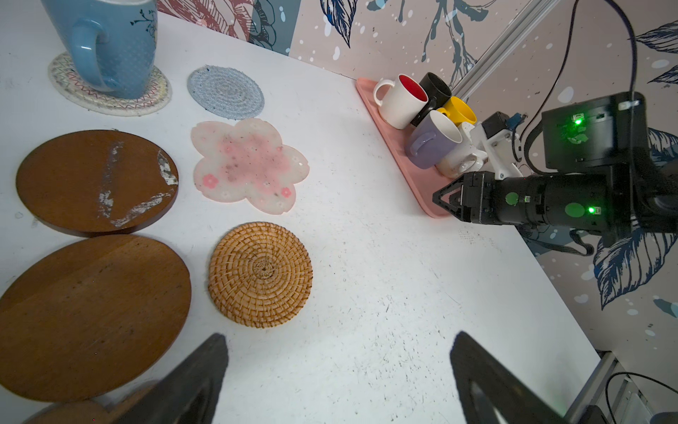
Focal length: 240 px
How far should the jaws open to grab the woven coaster at 260,265? Use mm. Return JSON. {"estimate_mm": 104}
Tell me which of the light blue cup at 107,30 and the white cup at 406,99 sits nearer to the lens. Return JSON. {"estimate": "light blue cup"}
Work out whether the woven coaster at 260,265 or the salmon-pink tray is the more distant one. Return JSON. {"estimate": "salmon-pink tray"}
